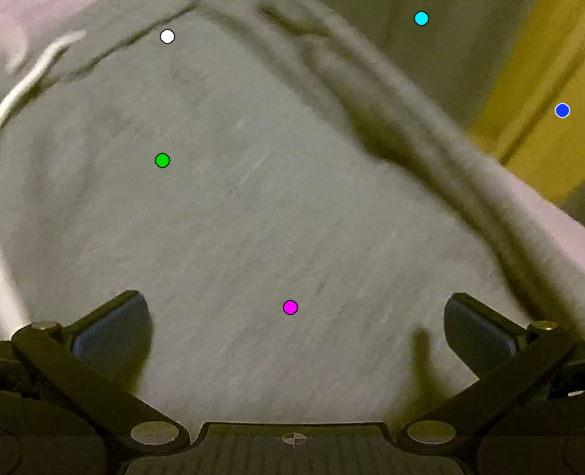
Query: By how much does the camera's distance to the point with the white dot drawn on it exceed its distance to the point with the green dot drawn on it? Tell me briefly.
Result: It's 4.9 cm deeper.
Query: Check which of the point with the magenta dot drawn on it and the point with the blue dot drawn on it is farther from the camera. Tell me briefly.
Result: The farther one is the point with the blue dot drawn on it.
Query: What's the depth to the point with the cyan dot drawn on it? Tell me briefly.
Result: Depth: 91.7 cm.
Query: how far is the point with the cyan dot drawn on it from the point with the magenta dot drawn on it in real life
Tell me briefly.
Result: The distance is about 92.9 cm.
